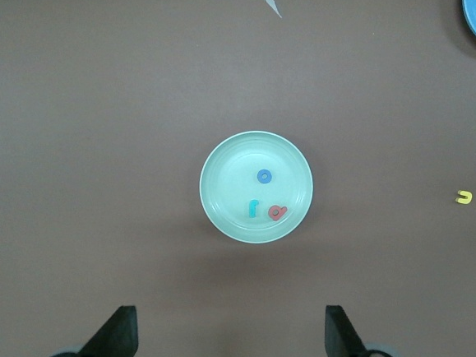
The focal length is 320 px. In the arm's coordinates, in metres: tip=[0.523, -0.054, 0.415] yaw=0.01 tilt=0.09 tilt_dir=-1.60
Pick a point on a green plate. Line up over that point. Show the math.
Green plate: pixel (256, 187)
Spot straight below the gripper: (247, 184)
Error right in the image ≈ 0.015 m
Error up in the image ≈ -0.006 m
Image right, in the arm's axes = (cos(yaw), sin(yaw)) = (cos(0.01), sin(0.01)) = (1.000, 0.010)
Image up, in the arm's axes = (-sin(yaw), cos(yaw)) = (-0.010, 1.000)
Move = error right × image right + error up × image up = 0.015 × (1.000, 0.010) + (-0.006) × (-0.010, 1.000) = (0.015, -0.006) m
Target = tip + move = (0.523, -0.054) + (0.015, -0.006) = (0.538, -0.060) m
Length of the move = √(0.015² + (-0.006)²) = 0.016 m
Lined up before moving (within 0.02 m)? 0.016 < 0.02, so yes
